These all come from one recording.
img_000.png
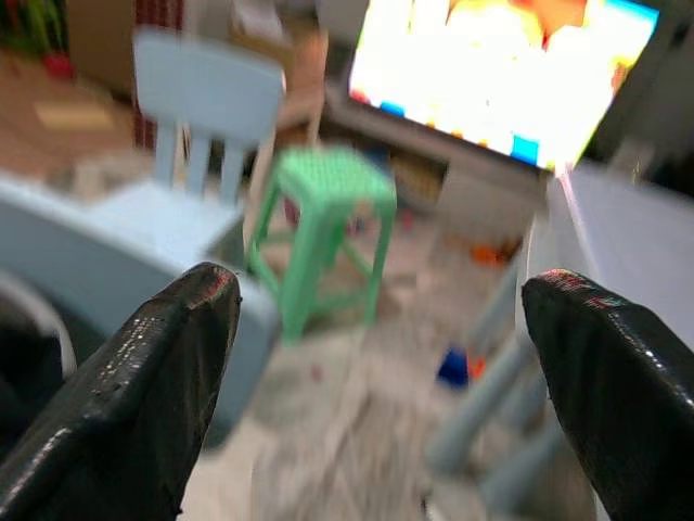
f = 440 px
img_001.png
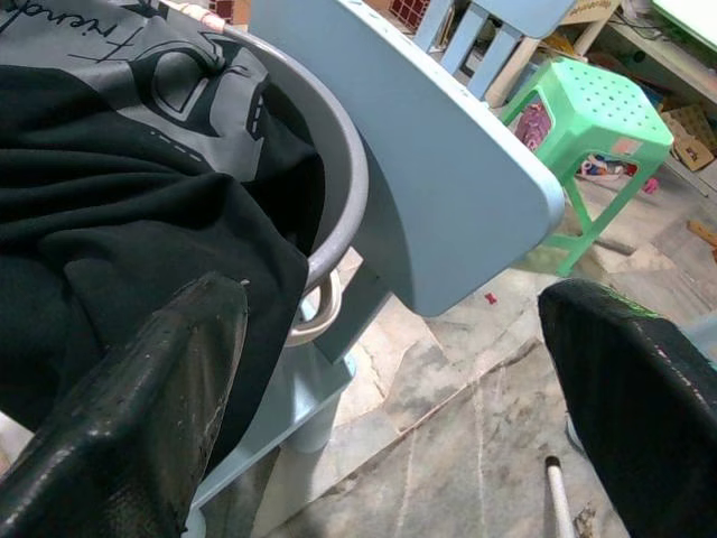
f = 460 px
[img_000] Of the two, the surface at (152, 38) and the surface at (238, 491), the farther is the surface at (152, 38).
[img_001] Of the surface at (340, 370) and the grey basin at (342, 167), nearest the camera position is the grey basin at (342, 167).
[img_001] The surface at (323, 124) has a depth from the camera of 36.7 centimetres.
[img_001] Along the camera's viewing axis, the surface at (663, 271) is 117.8 centimetres out.
